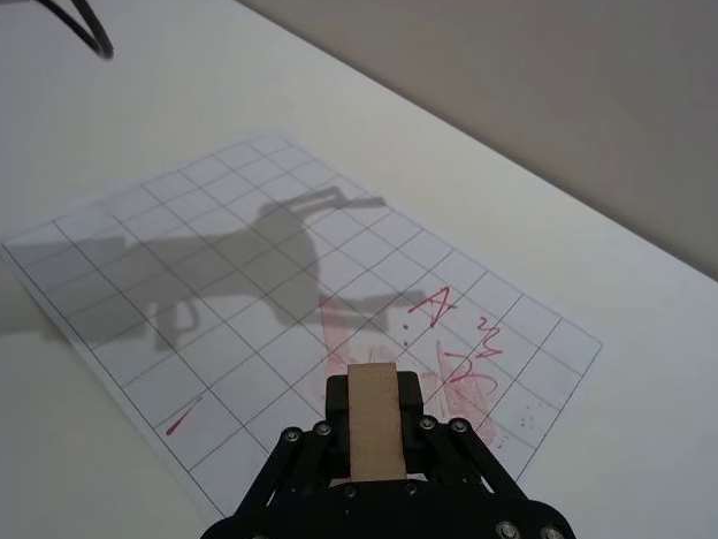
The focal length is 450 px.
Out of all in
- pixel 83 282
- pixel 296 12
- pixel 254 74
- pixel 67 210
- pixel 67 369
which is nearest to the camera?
pixel 67 369

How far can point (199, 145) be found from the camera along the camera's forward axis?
14.56 inches

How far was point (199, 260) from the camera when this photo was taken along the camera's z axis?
0.964 feet

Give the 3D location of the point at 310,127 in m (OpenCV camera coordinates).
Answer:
(-0.042, -0.122, 0.390)

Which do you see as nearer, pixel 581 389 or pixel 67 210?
pixel 581 389

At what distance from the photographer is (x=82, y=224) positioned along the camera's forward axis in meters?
0.312

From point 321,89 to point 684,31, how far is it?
0.924 feet

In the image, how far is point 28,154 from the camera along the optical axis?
360 millimetres

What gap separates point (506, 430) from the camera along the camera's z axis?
231 millimetres

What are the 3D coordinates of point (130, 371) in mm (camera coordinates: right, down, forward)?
(-124, 55, 245)

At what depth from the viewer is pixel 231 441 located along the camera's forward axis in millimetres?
222

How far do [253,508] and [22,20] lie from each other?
2.019 ft

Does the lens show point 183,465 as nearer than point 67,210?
Yes

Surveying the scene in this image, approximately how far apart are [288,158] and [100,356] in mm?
197

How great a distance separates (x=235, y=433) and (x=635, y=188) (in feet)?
1.065

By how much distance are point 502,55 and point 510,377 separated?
10.17 inches

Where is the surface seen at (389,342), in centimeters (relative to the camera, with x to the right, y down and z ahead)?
(1.8, 4.2, 26.1)

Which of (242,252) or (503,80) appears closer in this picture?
(242,252)

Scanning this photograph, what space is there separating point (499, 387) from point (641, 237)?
0.200 m

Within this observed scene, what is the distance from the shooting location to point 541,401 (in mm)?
241

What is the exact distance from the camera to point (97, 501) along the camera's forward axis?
8.09 inches

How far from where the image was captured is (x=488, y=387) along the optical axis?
0.806ft

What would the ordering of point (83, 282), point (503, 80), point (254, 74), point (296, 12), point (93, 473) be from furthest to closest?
1. point (296, 12)
2. point (254, 74)
3. point (503, 80)
4. point (83, 282)
5. point (93, 473)
